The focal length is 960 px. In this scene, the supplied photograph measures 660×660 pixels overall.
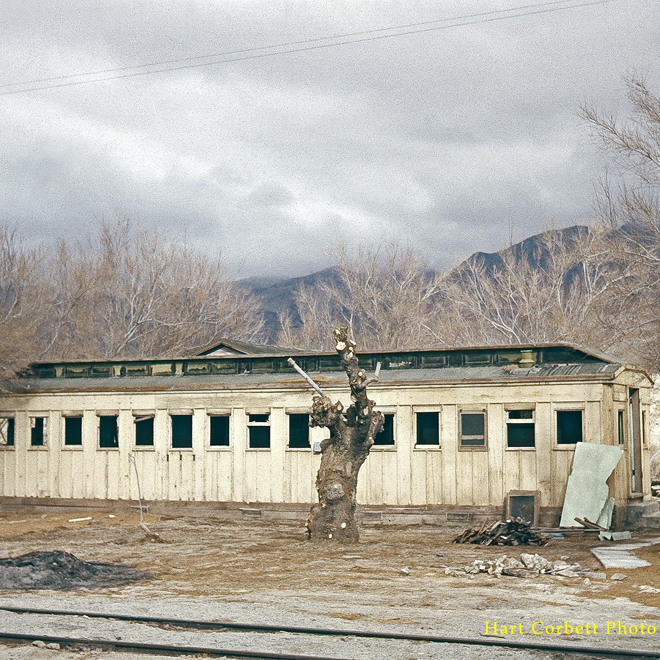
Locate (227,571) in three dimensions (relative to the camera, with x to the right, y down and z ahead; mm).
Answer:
(-1713, 4036, 16047)

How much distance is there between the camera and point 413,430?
77.4 feet

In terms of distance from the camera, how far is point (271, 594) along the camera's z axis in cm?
1362

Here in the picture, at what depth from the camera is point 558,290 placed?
59.1 m

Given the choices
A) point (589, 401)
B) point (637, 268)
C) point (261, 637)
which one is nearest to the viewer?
point (261, 637)

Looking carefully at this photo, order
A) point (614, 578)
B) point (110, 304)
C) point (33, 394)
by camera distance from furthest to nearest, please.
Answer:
point (110, 304)
point (33, 394)
point (614, 578)

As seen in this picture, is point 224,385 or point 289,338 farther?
point 289,338

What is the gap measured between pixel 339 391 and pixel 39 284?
35381mm

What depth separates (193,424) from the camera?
25.9 m

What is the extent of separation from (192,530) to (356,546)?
515 centimetres

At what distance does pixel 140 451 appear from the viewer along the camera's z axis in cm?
2642

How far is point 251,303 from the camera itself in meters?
68.2

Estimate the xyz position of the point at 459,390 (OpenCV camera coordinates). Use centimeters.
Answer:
(313, 147, 2322)

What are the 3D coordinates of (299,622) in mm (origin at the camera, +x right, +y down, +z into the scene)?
(-360, 3426, 11250)

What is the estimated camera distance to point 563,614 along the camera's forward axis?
1180cm

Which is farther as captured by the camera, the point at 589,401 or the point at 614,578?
the point at 589,401

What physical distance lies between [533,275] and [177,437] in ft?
130

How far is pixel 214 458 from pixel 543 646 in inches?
655

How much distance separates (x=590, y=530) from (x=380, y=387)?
617cm

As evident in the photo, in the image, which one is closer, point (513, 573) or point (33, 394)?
point (513, 573)

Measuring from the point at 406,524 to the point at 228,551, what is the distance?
232 inches

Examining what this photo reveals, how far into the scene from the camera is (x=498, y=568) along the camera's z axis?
1543 cm

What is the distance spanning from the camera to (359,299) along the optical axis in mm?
67125
